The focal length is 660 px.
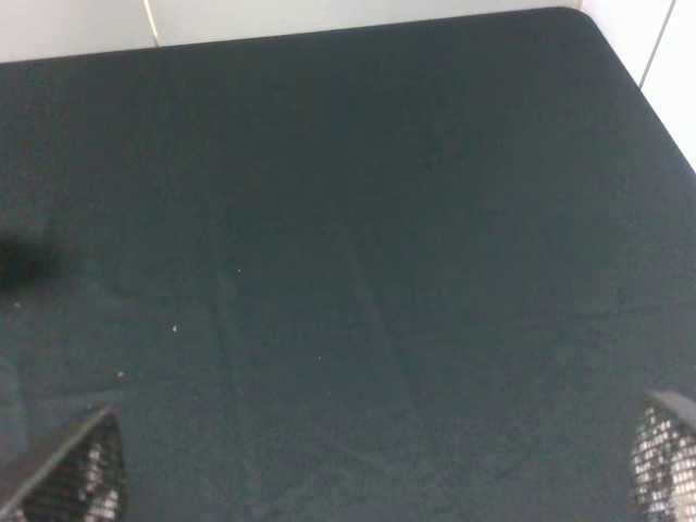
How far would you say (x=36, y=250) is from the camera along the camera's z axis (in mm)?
472

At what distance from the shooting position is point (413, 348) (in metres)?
0.419

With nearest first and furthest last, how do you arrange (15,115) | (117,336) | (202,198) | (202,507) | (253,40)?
(202,507) → (117,336) → (202,198) → (15,115) → (253,40)

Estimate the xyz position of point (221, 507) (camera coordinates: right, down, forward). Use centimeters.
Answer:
(-6.9, 13.2, 35.9)

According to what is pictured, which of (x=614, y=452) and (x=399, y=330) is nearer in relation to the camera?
(x=614, y=452)

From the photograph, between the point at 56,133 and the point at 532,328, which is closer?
the point at 532,328

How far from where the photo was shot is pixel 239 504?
360 millimetres

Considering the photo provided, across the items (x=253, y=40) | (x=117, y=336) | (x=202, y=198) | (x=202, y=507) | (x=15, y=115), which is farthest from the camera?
(x=253, y=40)

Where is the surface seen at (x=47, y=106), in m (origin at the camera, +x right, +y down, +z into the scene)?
(-0.260, -0.134, 0.575)

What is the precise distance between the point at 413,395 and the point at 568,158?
0.249 meters

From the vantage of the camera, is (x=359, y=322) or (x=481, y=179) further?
(x=481, y=179)

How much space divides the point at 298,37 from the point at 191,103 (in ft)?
0.441

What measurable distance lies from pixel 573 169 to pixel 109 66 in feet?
1.375

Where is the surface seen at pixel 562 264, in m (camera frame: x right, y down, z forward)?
(0.147, 0.002, 0.461)

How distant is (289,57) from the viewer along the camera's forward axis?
0.620 meters

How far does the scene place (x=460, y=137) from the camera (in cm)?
54.7

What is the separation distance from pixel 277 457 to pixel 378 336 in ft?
0.325

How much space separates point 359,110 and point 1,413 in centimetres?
35.3

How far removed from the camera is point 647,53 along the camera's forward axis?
0.590m

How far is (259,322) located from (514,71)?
345mm

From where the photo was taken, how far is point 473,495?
36.3cm

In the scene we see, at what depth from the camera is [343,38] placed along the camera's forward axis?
64.0 centimetres

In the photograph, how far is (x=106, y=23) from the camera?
2.021 ft
